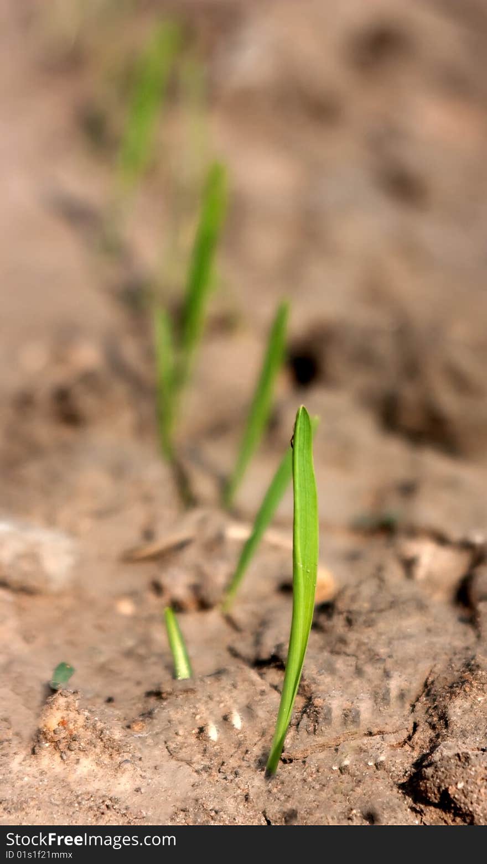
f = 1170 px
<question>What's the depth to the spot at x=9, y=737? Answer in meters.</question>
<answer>Maybe 0.203 m.</answer>
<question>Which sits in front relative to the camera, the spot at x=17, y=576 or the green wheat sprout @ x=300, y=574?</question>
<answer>The closer one is the green wheat sprout @ x=300, y=574.</answer>
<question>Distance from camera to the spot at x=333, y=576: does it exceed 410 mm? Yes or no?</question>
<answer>No</answer>
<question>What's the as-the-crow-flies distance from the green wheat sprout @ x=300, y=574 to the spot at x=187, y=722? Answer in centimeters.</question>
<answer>I get 3.5 cm.</answer>
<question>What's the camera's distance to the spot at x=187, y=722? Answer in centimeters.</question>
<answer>Close to 20.7 cm.</answer>
